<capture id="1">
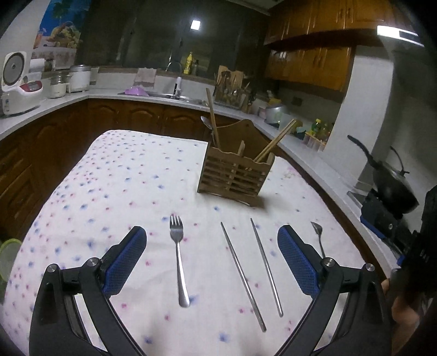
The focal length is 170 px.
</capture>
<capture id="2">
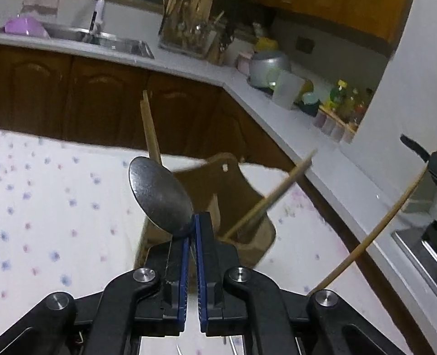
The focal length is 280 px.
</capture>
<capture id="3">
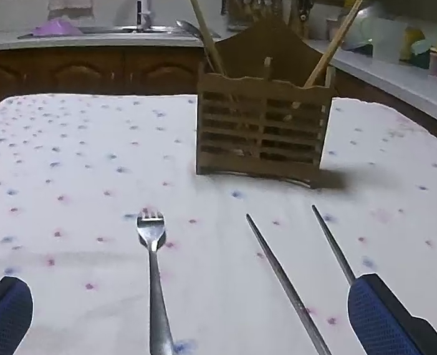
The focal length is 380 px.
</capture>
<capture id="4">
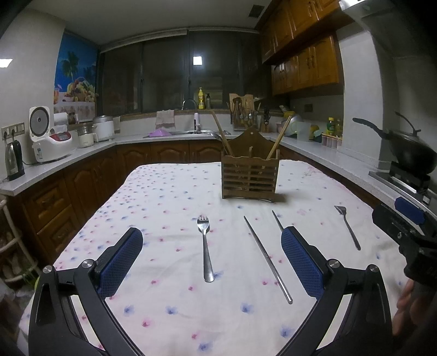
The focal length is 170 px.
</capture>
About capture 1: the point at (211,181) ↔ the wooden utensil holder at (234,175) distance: 5.3cm
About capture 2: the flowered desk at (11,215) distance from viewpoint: 32.4cm
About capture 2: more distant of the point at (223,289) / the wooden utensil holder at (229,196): the wooden utensil holder at (229,196)
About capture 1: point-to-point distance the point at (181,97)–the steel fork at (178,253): 164.6cm
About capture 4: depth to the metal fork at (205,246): 27.5cm
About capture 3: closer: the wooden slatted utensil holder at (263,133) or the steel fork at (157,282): the steel fork
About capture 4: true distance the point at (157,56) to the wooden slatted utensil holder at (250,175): 222.5cm
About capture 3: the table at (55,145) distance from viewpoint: 47.4cm
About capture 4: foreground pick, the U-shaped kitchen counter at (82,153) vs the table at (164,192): the table
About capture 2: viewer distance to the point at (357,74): 121.3cm
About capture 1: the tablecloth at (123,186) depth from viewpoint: 33.4cm
